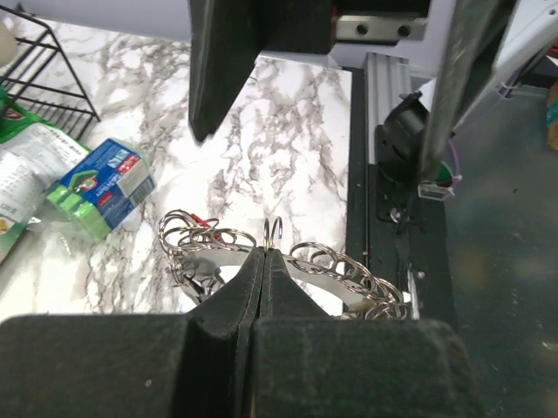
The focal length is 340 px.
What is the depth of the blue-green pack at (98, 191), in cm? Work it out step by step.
True size ~ 11.9 cm
Edges: (72, 218), (139, 152)
Size in pixels = sqrt((139 - 72)**2 + (218 - 152)**2) = 94 px
Distance = focal length * true size / size in pixels = 340 * 11.9 / 94 = 43.0 cm
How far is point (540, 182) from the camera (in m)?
0.611
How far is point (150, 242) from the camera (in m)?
0.484
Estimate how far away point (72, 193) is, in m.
0.429
